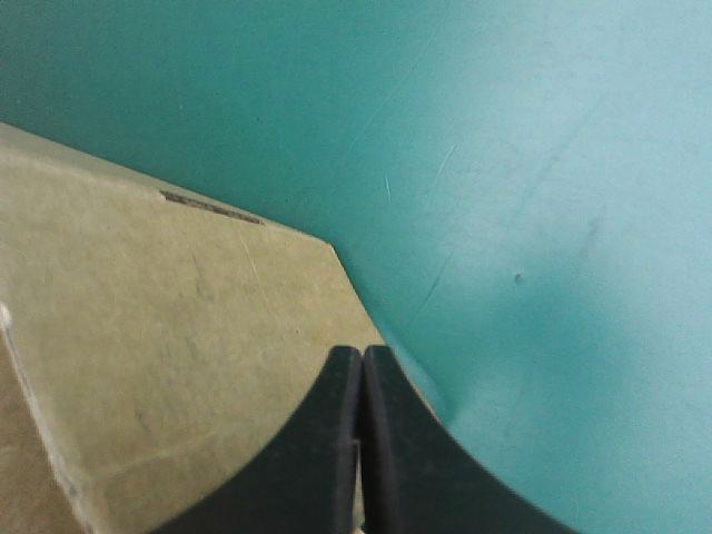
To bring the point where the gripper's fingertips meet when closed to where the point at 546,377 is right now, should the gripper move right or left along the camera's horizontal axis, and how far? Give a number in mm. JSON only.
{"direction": "right", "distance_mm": 83}

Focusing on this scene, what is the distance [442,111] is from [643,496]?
0.19 metres

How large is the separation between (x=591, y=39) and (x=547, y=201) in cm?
7.2

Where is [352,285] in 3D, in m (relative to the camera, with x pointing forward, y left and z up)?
(0.271, 0.001, -0.022)

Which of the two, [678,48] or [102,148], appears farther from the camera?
[102,148]

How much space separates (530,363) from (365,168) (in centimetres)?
12.0

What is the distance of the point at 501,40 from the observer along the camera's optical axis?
254 mm

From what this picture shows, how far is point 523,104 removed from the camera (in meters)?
0.25

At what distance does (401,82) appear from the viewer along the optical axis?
0.27 metres

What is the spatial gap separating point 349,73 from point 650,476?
0.742 feet

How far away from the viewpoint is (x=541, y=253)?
245 millimetres

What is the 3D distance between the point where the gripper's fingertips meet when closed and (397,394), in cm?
2.8

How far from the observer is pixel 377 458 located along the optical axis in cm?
8.4

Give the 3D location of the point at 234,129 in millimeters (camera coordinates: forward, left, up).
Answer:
(301, 66, 61)

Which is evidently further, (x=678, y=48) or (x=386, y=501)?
(x=678, y=48)

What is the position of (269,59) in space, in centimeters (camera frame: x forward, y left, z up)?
(29.5, 4.5, 9.7)

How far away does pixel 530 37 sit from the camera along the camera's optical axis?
0.25 m

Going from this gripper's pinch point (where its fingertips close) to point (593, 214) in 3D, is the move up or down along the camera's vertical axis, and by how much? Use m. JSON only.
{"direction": "up", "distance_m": 0.044}

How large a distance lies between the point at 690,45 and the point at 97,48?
1.029ft

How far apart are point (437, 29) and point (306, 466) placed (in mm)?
236

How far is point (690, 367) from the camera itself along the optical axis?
0.22 m

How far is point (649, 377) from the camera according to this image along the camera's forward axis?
229 mm

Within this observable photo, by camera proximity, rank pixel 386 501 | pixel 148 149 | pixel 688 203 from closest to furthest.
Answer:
pixel 386 501
pixel 688 203
pixel 148 149

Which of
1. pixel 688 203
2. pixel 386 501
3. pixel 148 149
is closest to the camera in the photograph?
pixel 386 501

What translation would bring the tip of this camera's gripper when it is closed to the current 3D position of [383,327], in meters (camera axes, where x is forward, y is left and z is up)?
(0.147, -0.013, -0.010)

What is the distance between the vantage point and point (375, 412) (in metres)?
0.09
